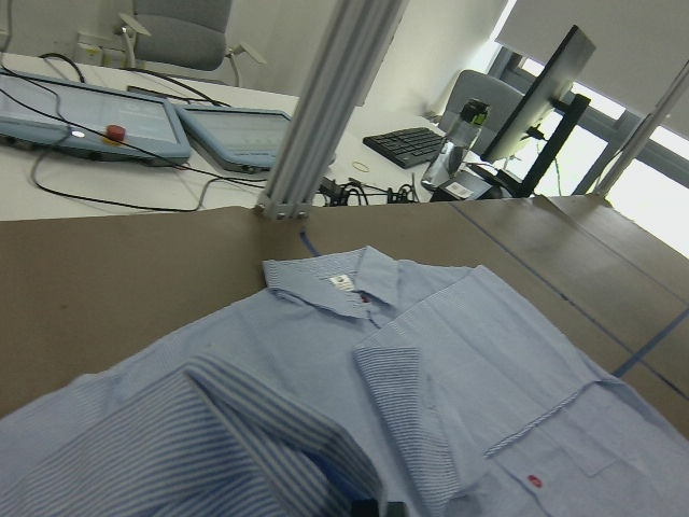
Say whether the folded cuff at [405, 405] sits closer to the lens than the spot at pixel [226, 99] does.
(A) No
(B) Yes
B
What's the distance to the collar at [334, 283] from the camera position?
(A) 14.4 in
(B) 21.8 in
B
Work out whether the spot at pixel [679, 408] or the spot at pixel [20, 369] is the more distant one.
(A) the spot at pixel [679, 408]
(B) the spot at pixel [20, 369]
A
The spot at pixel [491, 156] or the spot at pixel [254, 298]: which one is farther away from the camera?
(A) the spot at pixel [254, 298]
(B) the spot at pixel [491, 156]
B
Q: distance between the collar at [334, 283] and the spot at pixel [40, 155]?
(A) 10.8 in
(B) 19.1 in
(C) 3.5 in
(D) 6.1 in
B
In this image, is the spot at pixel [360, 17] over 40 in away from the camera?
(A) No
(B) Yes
A
